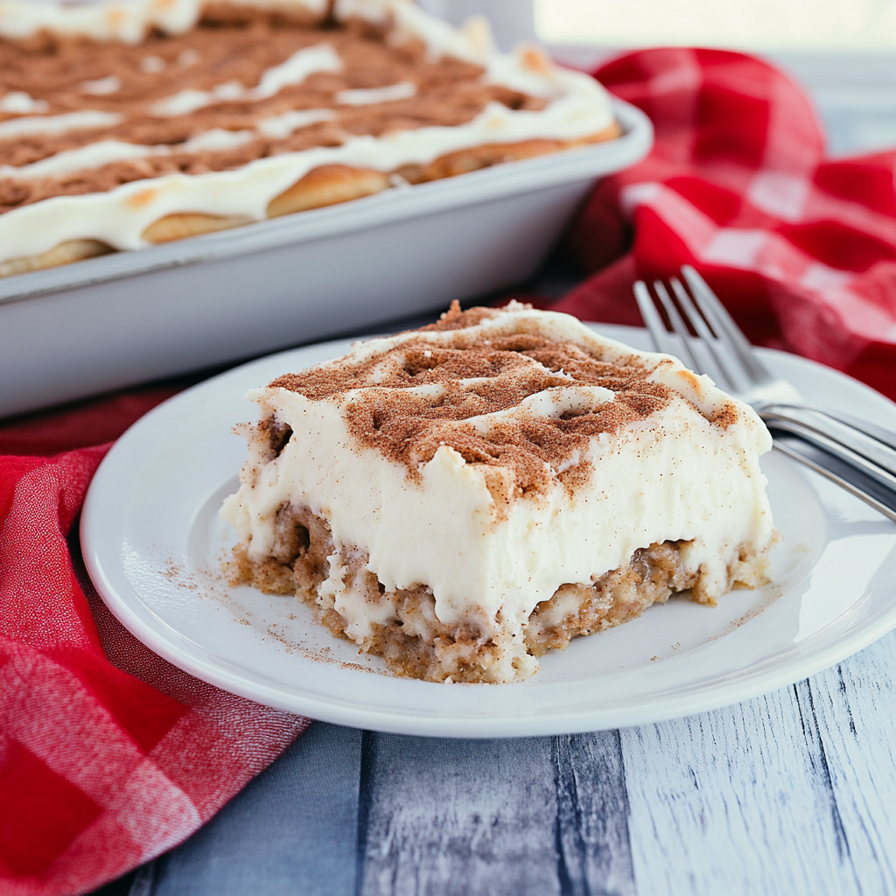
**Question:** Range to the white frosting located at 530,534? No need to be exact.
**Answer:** The camera is 29 cm from the white frosting located at 530,534.

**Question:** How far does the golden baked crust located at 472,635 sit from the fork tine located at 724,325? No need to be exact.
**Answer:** Roughly 13 cm in a straight line.

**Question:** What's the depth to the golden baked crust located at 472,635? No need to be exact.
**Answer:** The camera is 29 cm from the golden baked crust located at 472,635.

